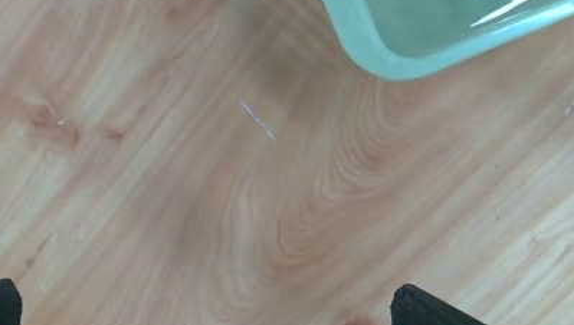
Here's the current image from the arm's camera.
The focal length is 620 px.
From the viewpoint of this photo, the point at (389, 104) is 27.3 centimeters away.
The point at (494, 13) appears at a camera distance of 26.8 centimeters.
The point at (474, 197) lies at roughly 27.3 centimeters from the camera.
Along the camera's viewing axis, the point at (366, 202) is 27.6 centimeters out.
